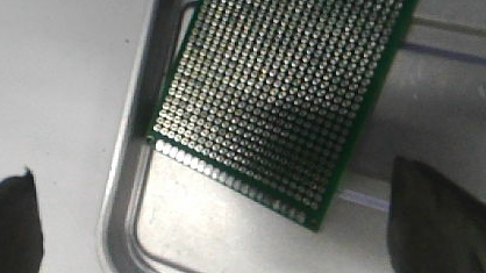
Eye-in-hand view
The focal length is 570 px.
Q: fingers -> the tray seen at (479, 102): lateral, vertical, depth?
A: right by 7cm, up by 1cm, forward by 3cm
